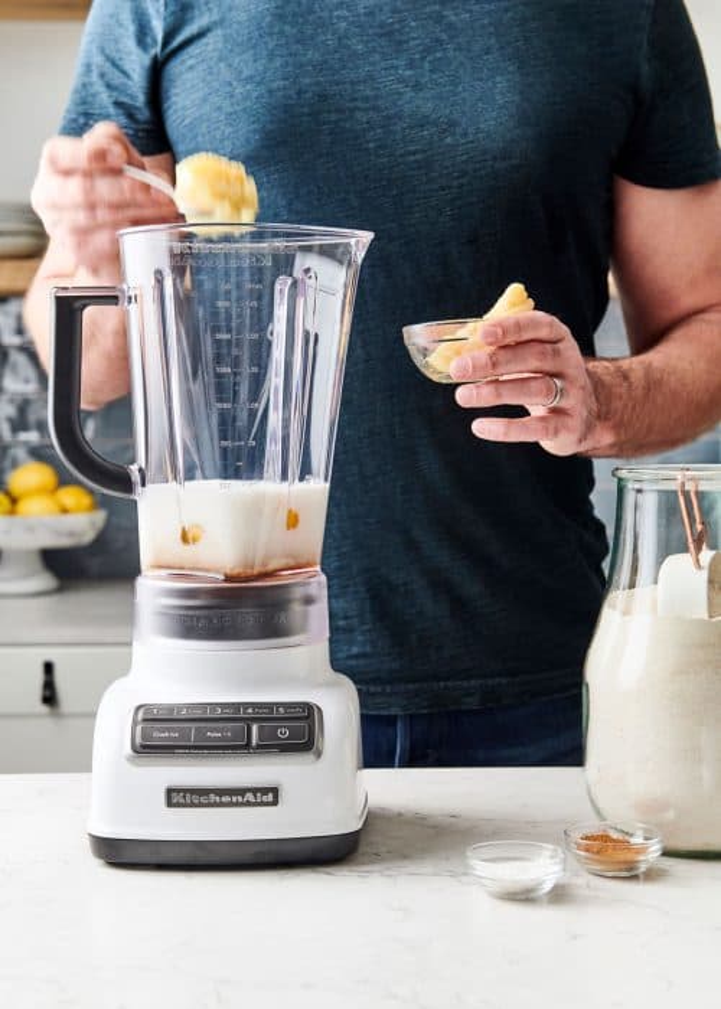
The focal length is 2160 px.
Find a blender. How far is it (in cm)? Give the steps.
Pixel: (222, 548)
Opposite edges: (214, 224), (227, 864)
Apparent size = √((227 − 214)² + (864 − 224)²) = 640 px
True size ≈ 39.6 cm
Depth = focal length × true size / apparent size = 2160 × 39.6 / 640 = 133.7 cm
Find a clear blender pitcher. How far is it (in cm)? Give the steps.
Pixel: (221, 391)
Opposite edges: (206, 575), (232, 227)
Apparent size = √((232 − 206)² + (575 − 227)²) = 349 px
True size ≈ 22.3 cm
Depth = focal length × true size / apparent size = 2160 × 22.3 / 349 = 138.0 cm
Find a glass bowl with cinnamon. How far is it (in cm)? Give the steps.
Pixel: (613, 848)
Opposite edges: (565, 843), (662, 849)
Apparent size = √((662 − 565)² + (849 − 843)²) = 97 px
True size ≈ 5.7 cm
Depth = focal length × true size / apparent size = 2160 × 5.7 / 97 = 126.9 cm
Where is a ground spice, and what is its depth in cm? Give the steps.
Pixel: (612, 849)
Opposite edges: (577, 842), (645, 856)
Apparent size = √((645 − 577)² + (856 − 842)²) = 69 px
True size ≈ 4.0 cm
Depth = focal length × true size / apparent size = 2160 × 4.0 / 69 = 125.2 cm
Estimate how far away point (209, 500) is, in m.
1.348
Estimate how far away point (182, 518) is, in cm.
134.8
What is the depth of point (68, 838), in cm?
134.4
